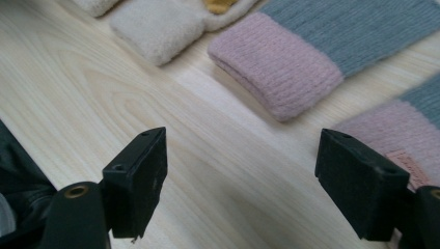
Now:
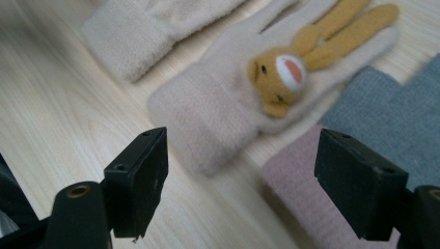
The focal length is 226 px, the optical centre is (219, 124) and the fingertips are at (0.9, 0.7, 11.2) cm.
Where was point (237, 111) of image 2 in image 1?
[185, 12]
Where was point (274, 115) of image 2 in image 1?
[217, 13]
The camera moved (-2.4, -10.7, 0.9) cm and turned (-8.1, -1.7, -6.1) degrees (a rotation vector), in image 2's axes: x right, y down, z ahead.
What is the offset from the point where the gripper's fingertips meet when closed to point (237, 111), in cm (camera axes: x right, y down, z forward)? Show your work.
Match in image 1: (185, 12)
Lens distortion: small
Without the rotation = (185, 12) rotated by (8.1, 1.7, 6.1) degrees = (204, -34)
Parallax in y = -34 - 111 = -145 px
Pixels from centre = -34 - 124 = -158 px
Depth = (focal length × move down - pixels from centre × move ahead) / parallax = (226 × (-10.7) - (-158) × 0.9) / (-145) = (-2418.2 - (-142.2)) / (-145) = -2276 / (-145) = 15.7 cm
Right of the camera = (x - centre x) × depth / focal length = (237 - 219) × 15.7 / 226 = 1.3 cm
Down from the camera = (y - centre y) × depth / focal length = (111 - 124) × 15.7 / 226 = -0.9 cm
Offset = (right, down, depth) - fingertips = (1.3, -0.9, 15.7) - (0.9, 0.7, 11.2) = (0.4, -1.6, 4.5) cm
Would closing now pinch that exact spot? no
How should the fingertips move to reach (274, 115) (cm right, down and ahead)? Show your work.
Match in image 1: (217, 13)
Lens distortion: small
Without the rotation = (217, 13) rotated by (8.1, 1.7, 6.1) degrees = (238, -29)
Parallax in y = -29 - 115 = -144 px
Pixels from centre = -29 - 124 = -153 px
Depth = (focal length × move down - pixels from centre × move ahead) / parallax = (226 × (-10.7) - (-153) × 0.9) / (-144) = (-2418.2 - (-137.7)) / (-144) = -2280.5 / (-144) = 15.8 cm
Right of the camera = (x - centre x) × depth / focal length = (274 - 219) × 15.8 / 226 = 3.8 cm
Down from the camera = (y - centre y) × depth / focal length = (115 - 124) × 15.8 / 226 = -0.6 cm
Offset = (right, down, depth) - fingertips = (3.8, -0.6, 15.8) - (0.9, 0.7, 11.2) = (2.9, -1.3, 4.6) cm
Would closing now pinch that exact spot? no
